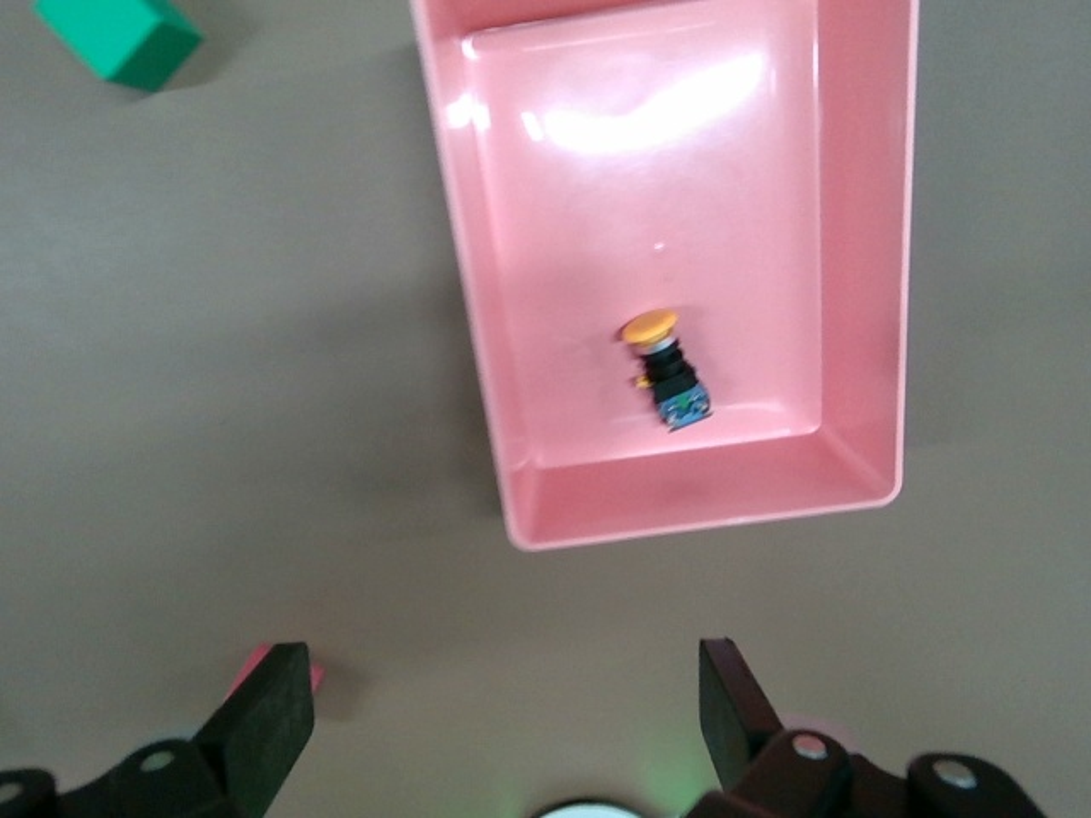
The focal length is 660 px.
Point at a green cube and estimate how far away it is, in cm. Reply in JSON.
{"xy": [120, 34], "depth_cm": 36.1}
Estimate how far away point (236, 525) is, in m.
0.52
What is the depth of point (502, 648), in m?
0.56
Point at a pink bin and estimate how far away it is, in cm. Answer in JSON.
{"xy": [682, 512], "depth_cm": 42.6}
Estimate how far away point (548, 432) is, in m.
0.50
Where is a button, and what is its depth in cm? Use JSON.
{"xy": [665, 365], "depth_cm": 44.8}
